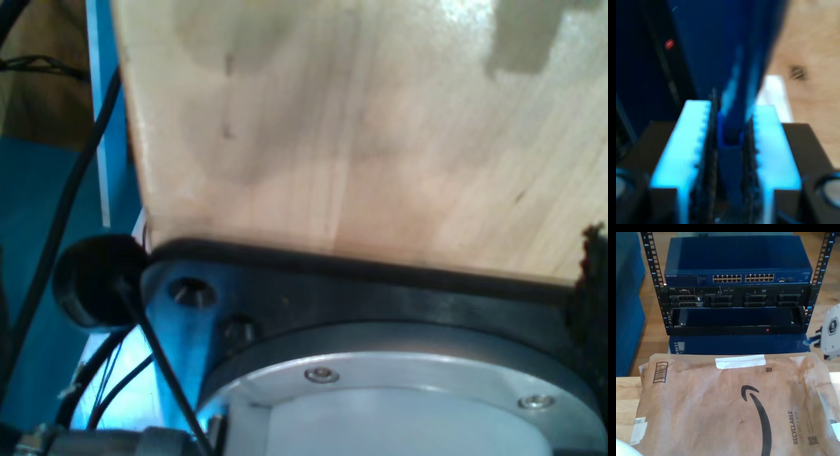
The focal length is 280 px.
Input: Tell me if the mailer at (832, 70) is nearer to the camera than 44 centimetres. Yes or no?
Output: yes
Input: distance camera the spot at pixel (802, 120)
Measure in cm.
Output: 32.9 centimetres
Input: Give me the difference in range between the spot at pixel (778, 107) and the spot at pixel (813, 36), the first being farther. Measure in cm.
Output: 7.4 centimetres
